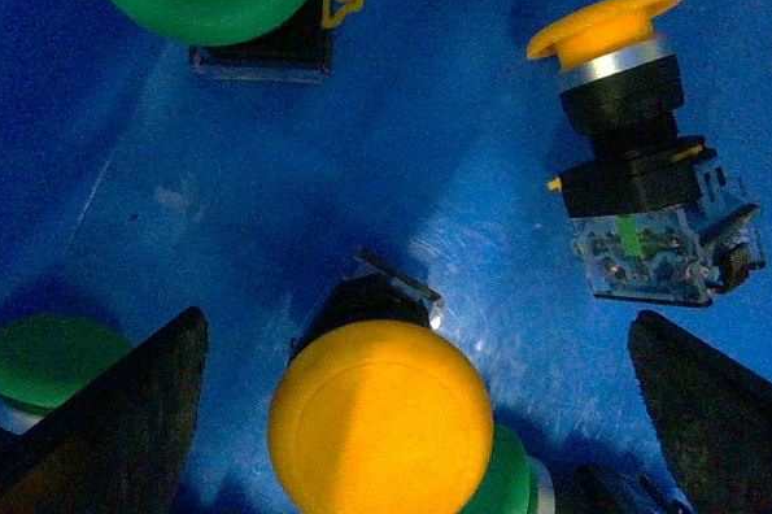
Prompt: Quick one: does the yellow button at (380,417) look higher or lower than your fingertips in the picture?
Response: lower

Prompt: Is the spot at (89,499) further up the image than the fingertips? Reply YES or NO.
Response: NO

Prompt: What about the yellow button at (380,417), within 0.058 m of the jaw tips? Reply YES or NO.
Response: YES

